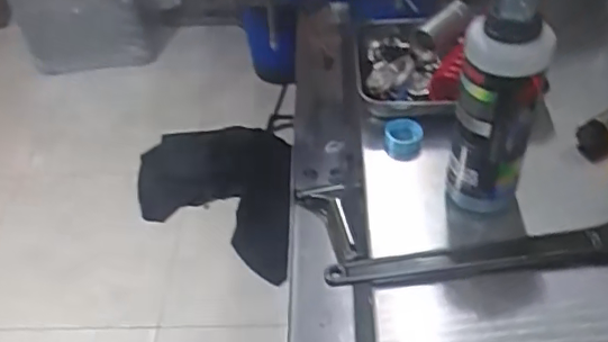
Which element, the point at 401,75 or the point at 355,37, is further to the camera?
the point at 355,37

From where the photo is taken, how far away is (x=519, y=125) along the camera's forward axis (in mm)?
647

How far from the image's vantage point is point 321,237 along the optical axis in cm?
87.1

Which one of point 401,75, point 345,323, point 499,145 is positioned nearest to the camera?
point 499,145

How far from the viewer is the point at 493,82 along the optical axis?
62.1 cm

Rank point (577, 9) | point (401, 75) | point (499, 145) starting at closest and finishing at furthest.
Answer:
point (499, 145), point (401, 75), point (577, 9)

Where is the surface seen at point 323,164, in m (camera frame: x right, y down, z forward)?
(0.030, -0.010, 1.000)

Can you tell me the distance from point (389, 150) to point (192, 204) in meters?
1.422

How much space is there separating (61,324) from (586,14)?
160.4 centimetres

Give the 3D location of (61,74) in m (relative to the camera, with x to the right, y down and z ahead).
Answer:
(-1.046, -0.414, 2.672)

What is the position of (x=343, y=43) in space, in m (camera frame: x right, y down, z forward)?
(0.067, -0.218, 1.069)

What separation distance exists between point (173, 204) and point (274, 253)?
0.518 m

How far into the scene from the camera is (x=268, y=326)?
177.7 centimetres

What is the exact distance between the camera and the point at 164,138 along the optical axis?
7.996 ft

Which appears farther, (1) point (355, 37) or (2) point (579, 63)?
(2) point (579, 63)

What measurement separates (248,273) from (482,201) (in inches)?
50.21

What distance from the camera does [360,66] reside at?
1.007m

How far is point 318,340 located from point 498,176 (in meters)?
0.300

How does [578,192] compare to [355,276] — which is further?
[578,192]

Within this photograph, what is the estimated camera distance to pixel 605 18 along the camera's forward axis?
3.962 ft

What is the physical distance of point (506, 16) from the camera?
588 mm

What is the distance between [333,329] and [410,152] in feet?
0.844

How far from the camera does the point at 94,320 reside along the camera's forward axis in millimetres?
1857
